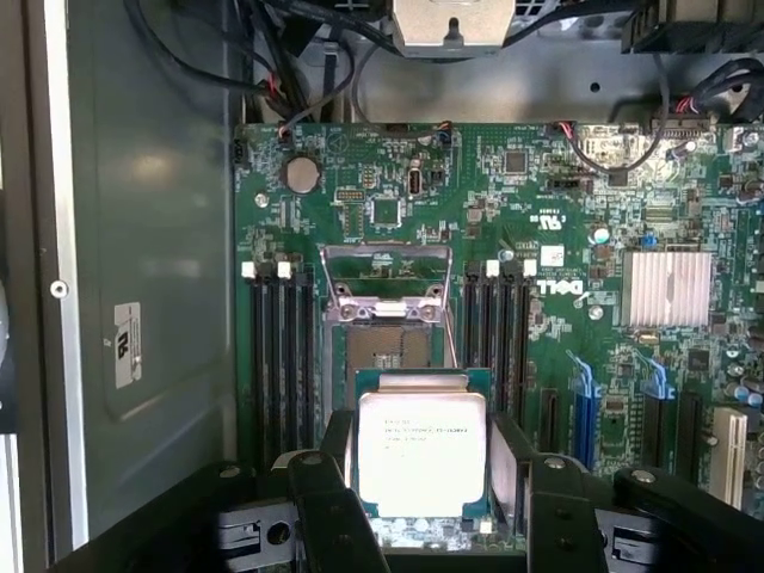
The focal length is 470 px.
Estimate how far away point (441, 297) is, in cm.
26.7
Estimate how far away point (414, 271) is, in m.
0.273
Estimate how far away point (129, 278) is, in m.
0.172
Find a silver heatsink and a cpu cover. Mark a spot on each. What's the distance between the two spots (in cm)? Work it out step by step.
Silver heatsink: at (665, 287), depth ~ 25.6 cm
Cpu cover: at (388, 271), depth ~ 27.4 cm
Gap in the image plane ~ 15.2 cm
Depth gap = 27.4 - 25.6 = 1.8 cm
Total distance = sqrt(gap in the image plane**2 + depth gap**2) = sqrt(15.2**2 + 1.8**2) = 15.3 cm
